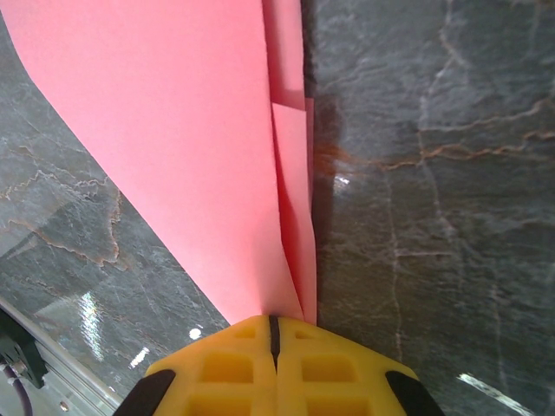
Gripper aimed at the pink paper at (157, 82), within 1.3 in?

No

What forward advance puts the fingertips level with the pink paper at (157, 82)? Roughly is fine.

About 1 cm

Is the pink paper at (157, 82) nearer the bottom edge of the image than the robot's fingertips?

No

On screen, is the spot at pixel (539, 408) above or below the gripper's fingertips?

Below

